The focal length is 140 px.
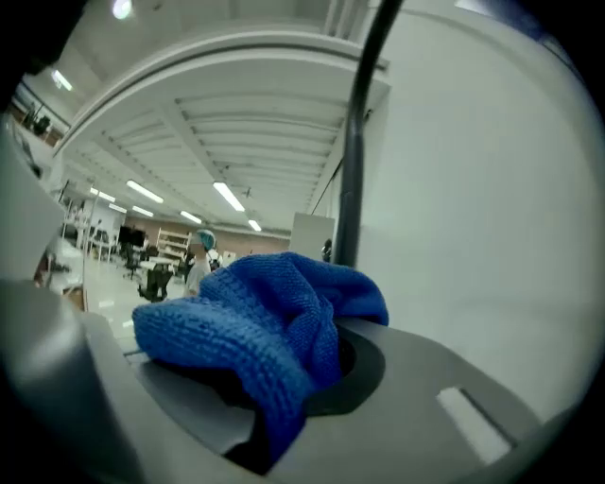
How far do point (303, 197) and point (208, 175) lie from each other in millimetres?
1944

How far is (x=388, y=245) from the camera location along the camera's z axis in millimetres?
614

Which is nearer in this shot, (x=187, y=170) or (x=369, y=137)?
(x=369, y=137)

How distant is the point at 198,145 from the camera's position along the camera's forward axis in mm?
1500

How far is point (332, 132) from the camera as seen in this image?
1.36 metres

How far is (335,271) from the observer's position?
8.4cm

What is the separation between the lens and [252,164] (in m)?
2.08

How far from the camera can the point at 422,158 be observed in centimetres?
42.6

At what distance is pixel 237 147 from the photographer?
168.5 centimetres

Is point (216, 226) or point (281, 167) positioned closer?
point (281, 167)

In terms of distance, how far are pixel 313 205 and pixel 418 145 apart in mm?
2720

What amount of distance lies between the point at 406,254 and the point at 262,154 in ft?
6.86

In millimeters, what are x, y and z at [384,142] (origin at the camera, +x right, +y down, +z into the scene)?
(492, -589, 698)

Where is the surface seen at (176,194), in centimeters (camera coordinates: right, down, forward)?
(-363.2, -130.3, 321.4)

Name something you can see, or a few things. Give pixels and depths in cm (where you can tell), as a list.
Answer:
- cloth (270, 322)
- pole (357, 142): 14.5 cm

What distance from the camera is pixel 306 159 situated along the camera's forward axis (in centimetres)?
186.7

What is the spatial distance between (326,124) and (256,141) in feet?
2.95

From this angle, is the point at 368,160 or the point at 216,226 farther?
the point at 216,226
